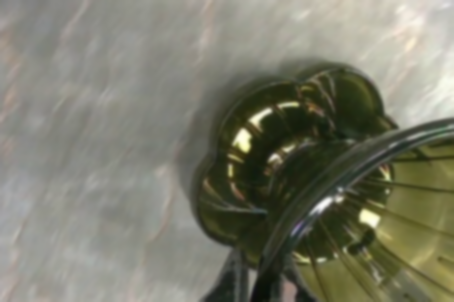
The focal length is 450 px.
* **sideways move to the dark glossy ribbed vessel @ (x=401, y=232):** right 56 mm
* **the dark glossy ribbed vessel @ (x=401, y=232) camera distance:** 181 mm
